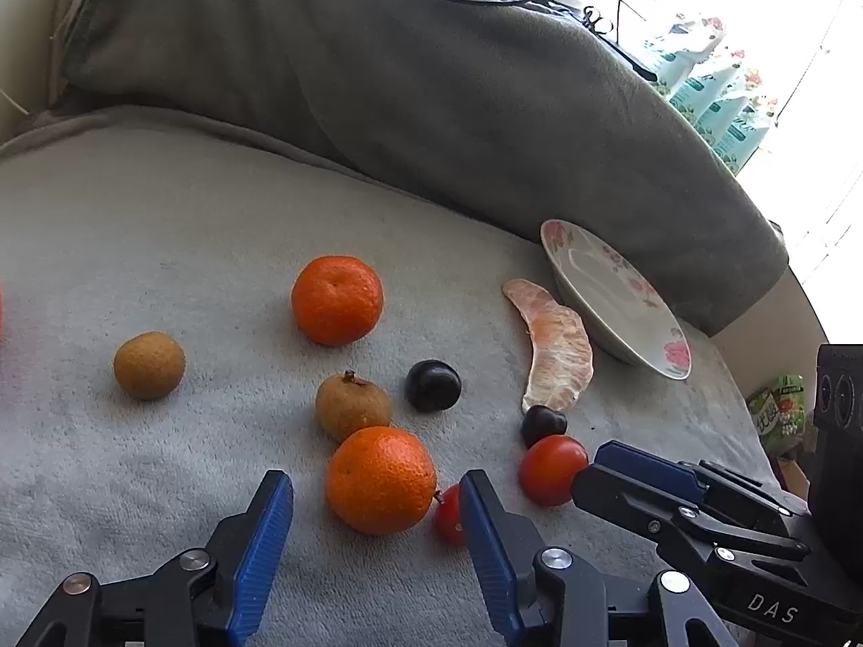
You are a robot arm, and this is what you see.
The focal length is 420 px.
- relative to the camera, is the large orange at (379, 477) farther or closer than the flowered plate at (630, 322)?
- Closer.
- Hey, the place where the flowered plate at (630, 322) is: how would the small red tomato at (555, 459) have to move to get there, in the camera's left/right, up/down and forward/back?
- Right 15.6 cm, up 8.4 cm, forward 16.4 cm.
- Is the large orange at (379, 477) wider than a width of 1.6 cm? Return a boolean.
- True
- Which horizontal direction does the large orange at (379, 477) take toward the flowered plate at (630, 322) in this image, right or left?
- Right.
